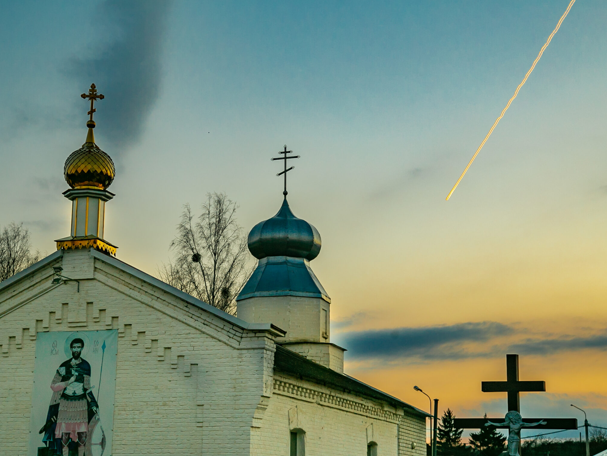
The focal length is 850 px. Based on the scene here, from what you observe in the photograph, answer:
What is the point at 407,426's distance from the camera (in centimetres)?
2758

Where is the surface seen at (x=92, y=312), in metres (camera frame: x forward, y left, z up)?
(17.42, 4.33, -1.74)

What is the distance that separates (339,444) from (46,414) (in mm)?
7297

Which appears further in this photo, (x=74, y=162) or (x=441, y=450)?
(x=441, y=450)

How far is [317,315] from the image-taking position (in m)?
26.9

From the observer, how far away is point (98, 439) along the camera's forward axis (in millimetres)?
16634

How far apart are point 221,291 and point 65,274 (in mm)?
14326

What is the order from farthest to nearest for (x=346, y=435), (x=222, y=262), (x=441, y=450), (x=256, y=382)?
(x=441, y=450) > (x=222, y=262) > (x=346, y=435) > (x=256, y=382)

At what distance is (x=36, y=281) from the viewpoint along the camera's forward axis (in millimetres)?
17961

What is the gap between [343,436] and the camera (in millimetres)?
21135

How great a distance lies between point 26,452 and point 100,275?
12.5 ft

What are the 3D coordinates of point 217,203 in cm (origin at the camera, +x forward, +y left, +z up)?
(3250, 331, 95)

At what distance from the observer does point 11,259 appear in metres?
36.5

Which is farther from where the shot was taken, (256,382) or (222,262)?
(222,262)

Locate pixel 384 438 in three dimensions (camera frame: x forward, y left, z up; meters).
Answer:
(24.81, -2.39, -6.18)

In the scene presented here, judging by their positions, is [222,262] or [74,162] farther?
[222,262]

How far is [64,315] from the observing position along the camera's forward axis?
57.7 ft

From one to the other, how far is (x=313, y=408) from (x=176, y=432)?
3.98m

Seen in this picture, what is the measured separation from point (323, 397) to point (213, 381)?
423 cm

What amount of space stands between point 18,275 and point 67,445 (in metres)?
3.69

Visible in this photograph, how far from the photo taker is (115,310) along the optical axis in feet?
56.7

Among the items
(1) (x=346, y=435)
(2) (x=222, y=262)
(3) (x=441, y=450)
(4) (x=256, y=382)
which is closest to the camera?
(4) (x=256, y=382)

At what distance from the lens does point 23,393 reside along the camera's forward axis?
17306mm
